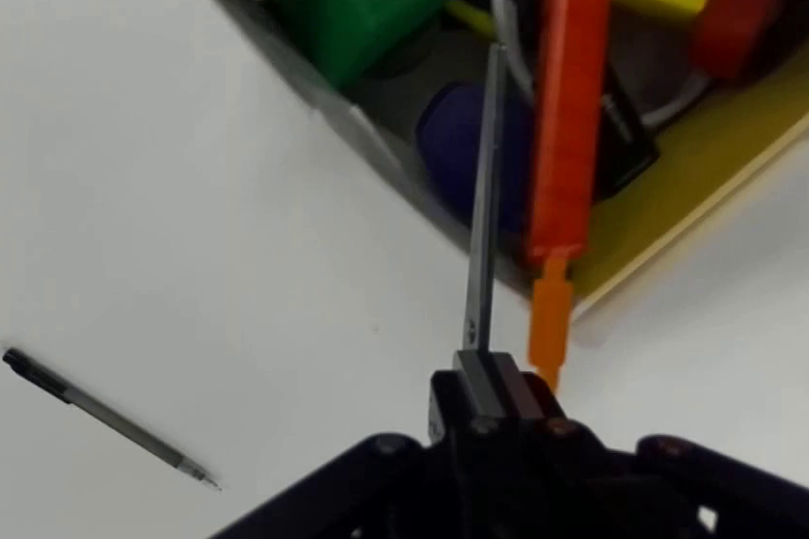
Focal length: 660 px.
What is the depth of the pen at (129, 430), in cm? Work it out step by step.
Actual size ≈ 14.9 cm
Edges: (3, 352), (218, 485)
Apparent size = √((218 − 3)² + (485 − 352)²) = 253 px
Distance = focal length × actual size / apparent size = 660 × 14.9 / 253 = 38.9 cm
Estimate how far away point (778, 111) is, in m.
0.222
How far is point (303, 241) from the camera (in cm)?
34.8
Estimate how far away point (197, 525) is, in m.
0.427
